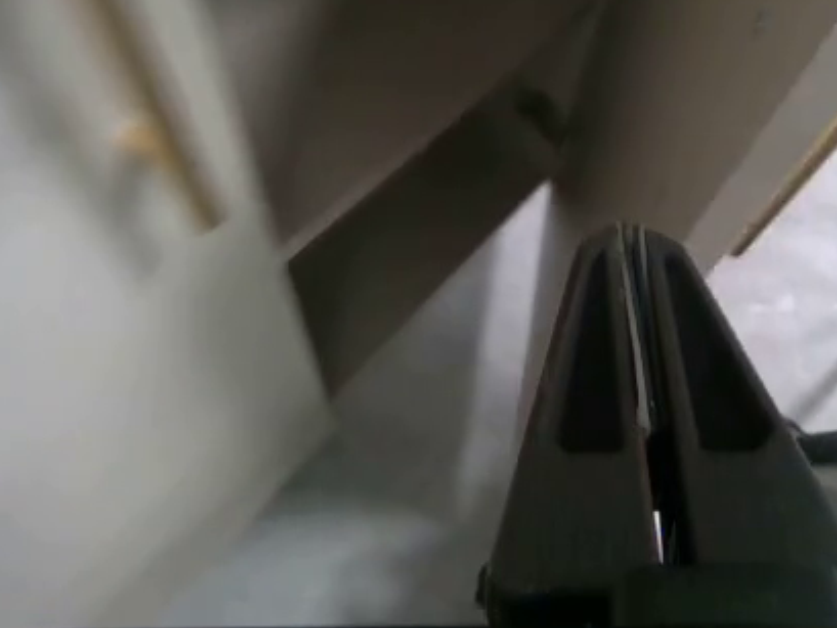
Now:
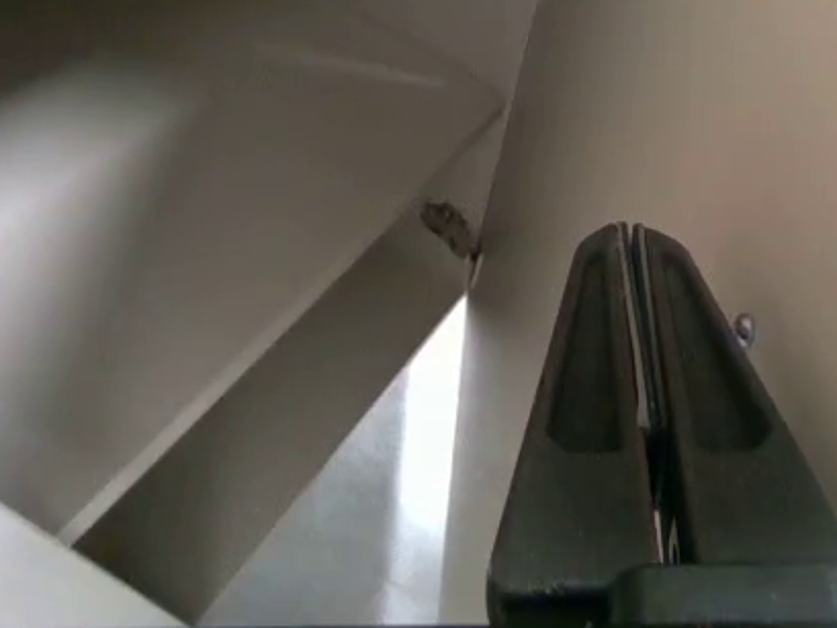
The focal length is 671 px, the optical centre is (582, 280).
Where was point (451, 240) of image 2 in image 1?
[541, 127]
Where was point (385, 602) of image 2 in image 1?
[468, 427]
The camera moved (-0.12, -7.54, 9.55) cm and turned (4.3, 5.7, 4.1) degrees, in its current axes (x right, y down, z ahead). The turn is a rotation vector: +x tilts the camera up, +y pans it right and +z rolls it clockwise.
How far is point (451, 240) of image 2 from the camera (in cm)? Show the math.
Same point in image 1: (541, 127)
Lens distortion: small
With the camera's turn undone = (541, 127) rotated by (-4.3, -5.7, -4.1) degrees = (465, 183)
Parallax in y = 183 - 240 = -57 px
Pixels from centre = 183 - 280 = -97 px
Depth = (focal length * move down - pixels from centre * move ahead) / parallax = (671 * (-7.54) - (-97) * 9.55) / (-57) = (-5059.34 - (-926.35)) / (-57) = -4132.99 / (-57) = 72.5 cm
